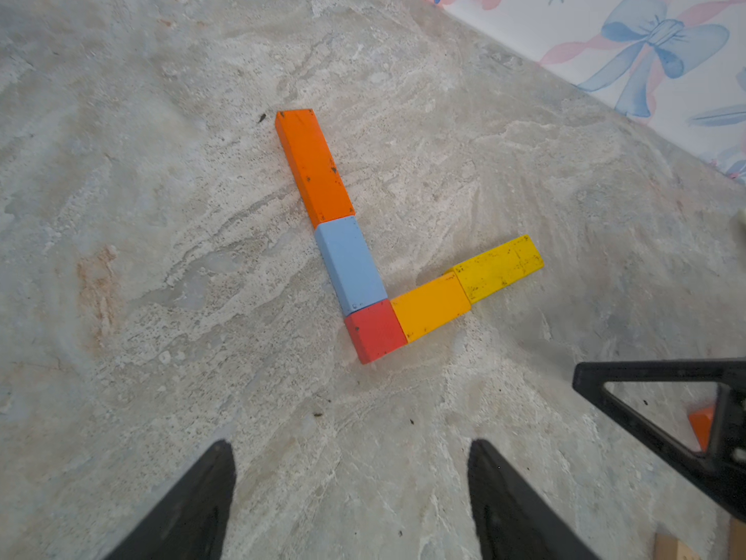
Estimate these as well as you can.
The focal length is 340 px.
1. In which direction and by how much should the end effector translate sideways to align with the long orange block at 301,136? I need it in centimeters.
Probably 3.8 centimeters left.
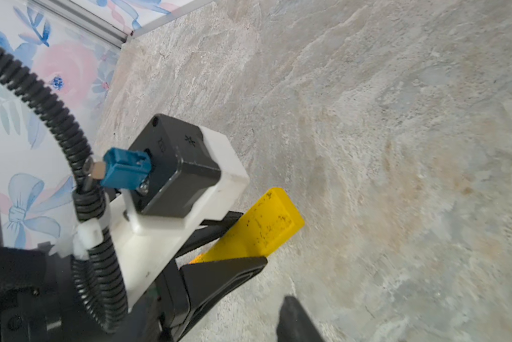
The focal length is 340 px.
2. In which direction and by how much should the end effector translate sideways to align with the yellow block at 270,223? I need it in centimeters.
Probably 3.3 centimeters right.
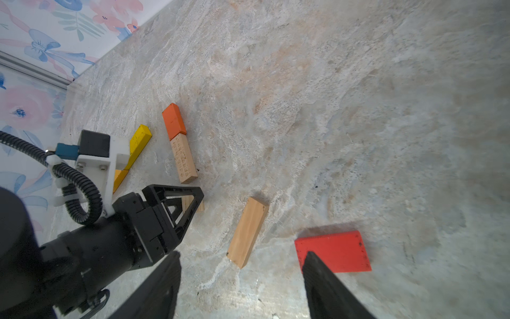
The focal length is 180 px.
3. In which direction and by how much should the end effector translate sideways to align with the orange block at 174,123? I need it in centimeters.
Probably 12.0 centimeters left.
